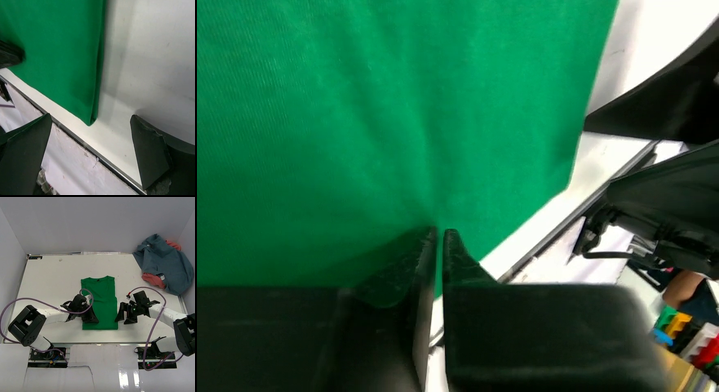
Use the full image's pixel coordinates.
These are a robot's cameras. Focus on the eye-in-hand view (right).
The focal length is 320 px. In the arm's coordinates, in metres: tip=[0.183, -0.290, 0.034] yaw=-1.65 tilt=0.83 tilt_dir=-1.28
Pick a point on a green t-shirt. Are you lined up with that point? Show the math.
Green t-shirt: at (401, 107)
Where the gripper would land if lowered vertically: (429, 227)
Error right in the image ≈ -0.010 m
Error up in the image ≈ 0.060 m
Image right, in the arm's axes = (cos(yaw), sin(yaw)) = (cos(-1.65), sin(-1.65)) = (-0.079, -0.997)
Image up, in the arm's axes = (-sin(yaw), cos(yaw)) = (0.997, -0.079)
Move = error right · image right + error up · image up = -0.010 · (-0.079, -0.997) + 0.060 · (0.997, -0.079) = (0.061, 0.005) m
Target = tip + move = (0.183, -0.290) + (0.061, 0.005) = (0.244, -0.285) m
Length of the move = √(0.061² + 0.005²) = 0.061 m
Lined up (within 0.02 m)? 0.061 ≥ 0.02, so no
